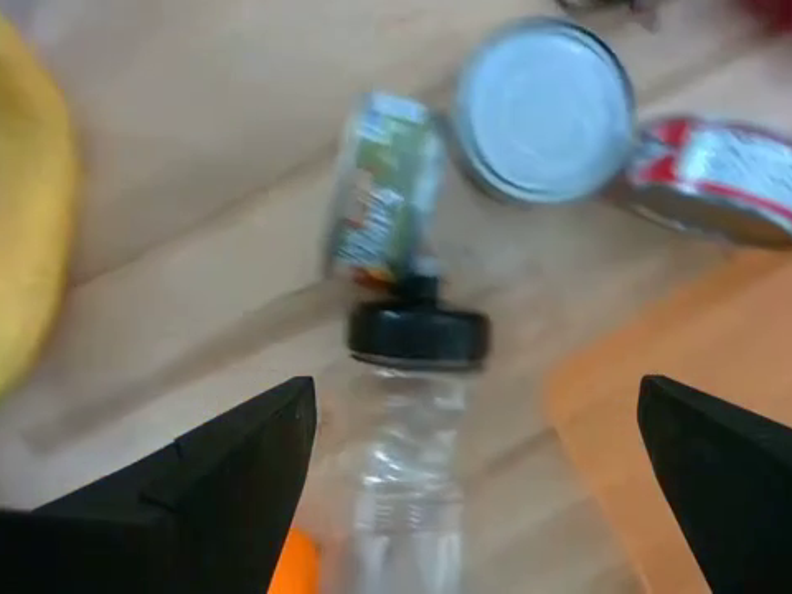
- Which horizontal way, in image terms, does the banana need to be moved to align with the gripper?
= right
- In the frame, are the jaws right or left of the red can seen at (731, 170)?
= left
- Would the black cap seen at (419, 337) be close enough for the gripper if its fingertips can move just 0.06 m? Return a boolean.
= false
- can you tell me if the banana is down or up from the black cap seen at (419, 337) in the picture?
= up
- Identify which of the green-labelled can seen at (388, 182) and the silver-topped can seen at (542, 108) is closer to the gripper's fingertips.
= green-labelled can
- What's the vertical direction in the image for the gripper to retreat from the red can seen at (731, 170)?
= down
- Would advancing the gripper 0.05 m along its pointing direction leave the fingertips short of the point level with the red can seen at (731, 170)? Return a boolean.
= true
